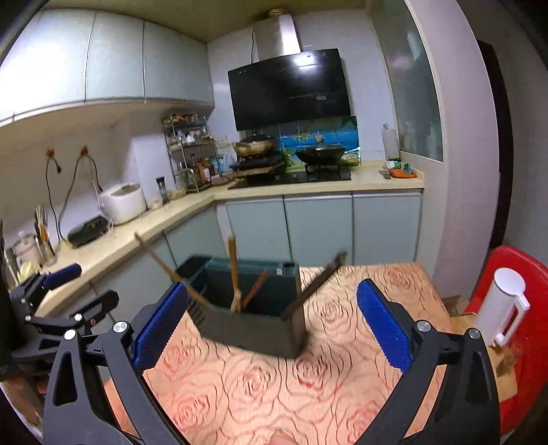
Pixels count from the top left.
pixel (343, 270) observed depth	52.7 cm.
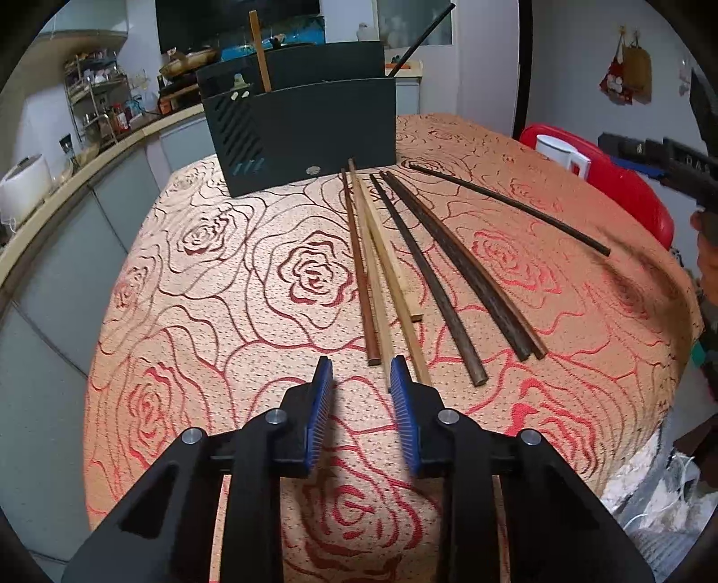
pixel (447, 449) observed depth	6.7 cm.
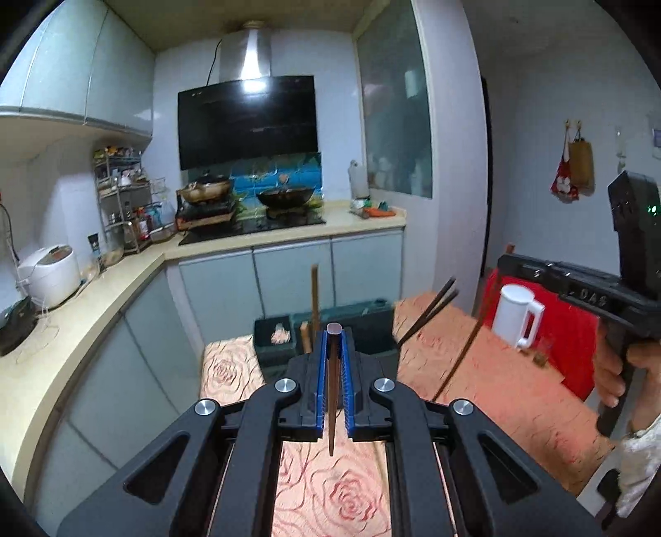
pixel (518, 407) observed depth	31.2 cm.
